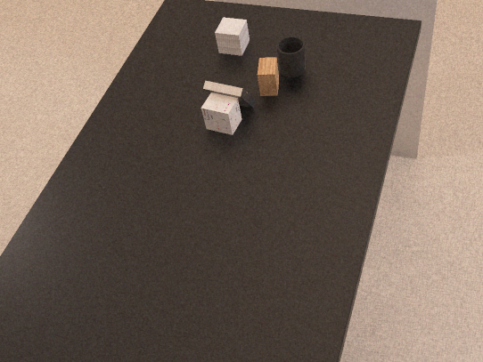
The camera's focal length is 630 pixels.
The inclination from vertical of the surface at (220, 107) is 88 degrees.
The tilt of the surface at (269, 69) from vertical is 89 degrees.
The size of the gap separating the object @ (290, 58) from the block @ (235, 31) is 3.5 inches.
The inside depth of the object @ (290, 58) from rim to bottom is 2.2 inches.
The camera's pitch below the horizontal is 49 degrees.
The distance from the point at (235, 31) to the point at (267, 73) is 5.9 inches.
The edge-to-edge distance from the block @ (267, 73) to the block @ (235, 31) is 3.4 inches.
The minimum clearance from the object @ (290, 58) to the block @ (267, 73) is 0.4 inches.
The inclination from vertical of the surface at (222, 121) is 0 degrees.
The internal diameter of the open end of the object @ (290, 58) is 1.8 inches.
